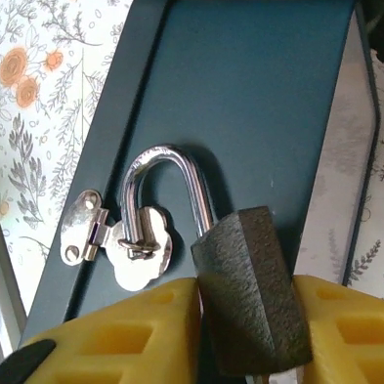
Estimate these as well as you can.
Query: how far ahead of the gripper tips is the dark blue box at pixel x=247, y=72 along its axis
Answer in a sentence.
Result: The along-axis distance from the fingertips to the dark blue box at pixel x=247, y=72 works out to 0.038 m.
Query: Check the wrist cam and decide if the hand goes up or down to aim at the dark blue box at pixel x=247, y=72. Answer in a sentence.
Result: To point right at the dark blue box at pixel x=247, y=72, the image-frame shift for the gripper is up.
Query: How far is it from the fingertips to the dark-grey padlock at pixel x=244, y=281? Answer in a sentence.
Result: Measured at the fingertips, my distance to the dark-grey padlock at pixel x=244, y=281 is 0.024 m.
